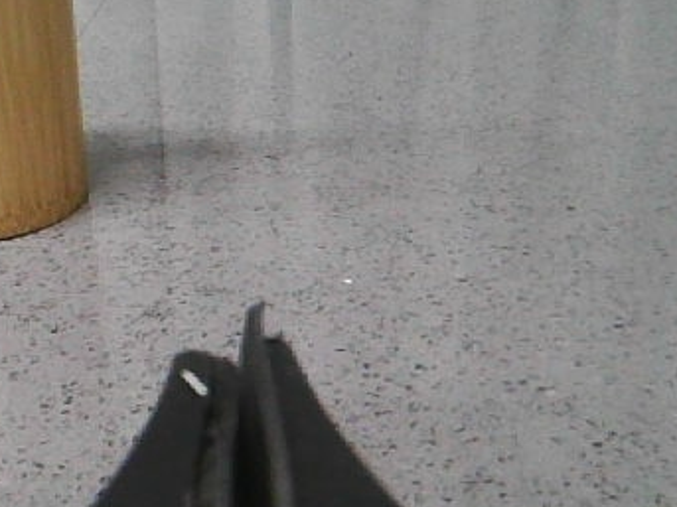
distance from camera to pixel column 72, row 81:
36.1 centimeters.
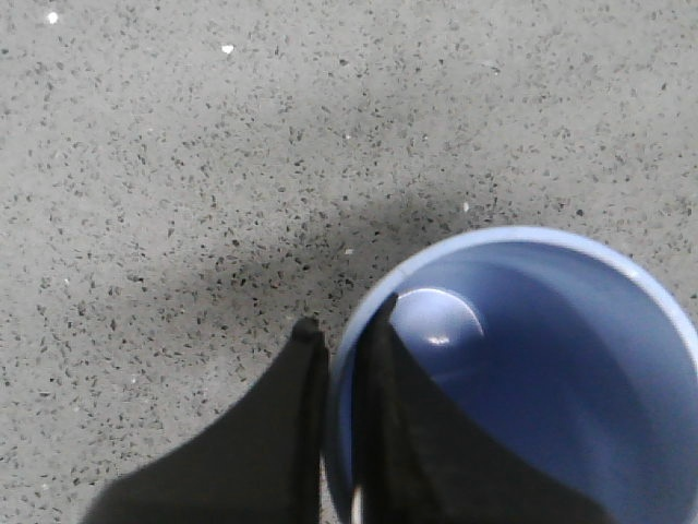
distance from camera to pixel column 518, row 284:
15.4 centimeters.
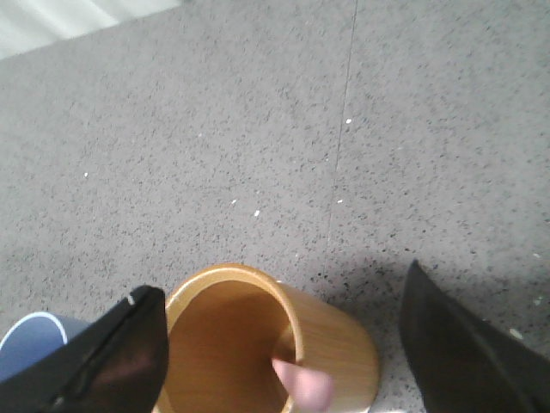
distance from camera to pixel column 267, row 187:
37.4 centimeters.
